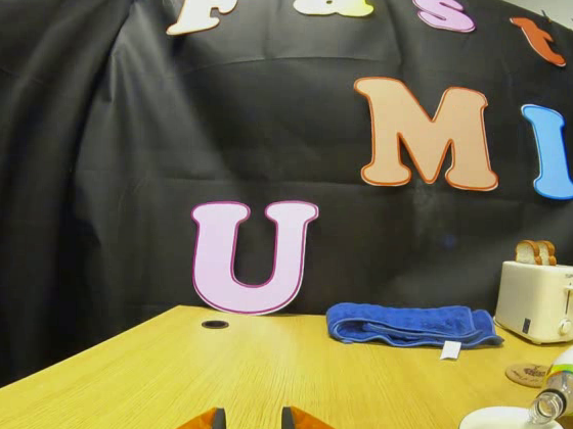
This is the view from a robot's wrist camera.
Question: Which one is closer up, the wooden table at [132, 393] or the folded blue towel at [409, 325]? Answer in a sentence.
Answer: The wooden table is closer to the camera.

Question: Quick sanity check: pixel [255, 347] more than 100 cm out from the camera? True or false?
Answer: false

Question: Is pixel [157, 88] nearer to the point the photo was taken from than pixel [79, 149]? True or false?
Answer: false

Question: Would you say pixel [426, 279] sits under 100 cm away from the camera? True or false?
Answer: true

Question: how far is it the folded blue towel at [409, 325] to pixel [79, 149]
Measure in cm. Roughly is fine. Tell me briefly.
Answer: 84 cm

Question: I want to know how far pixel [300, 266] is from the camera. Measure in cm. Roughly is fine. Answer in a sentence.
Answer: That's 72 cm.

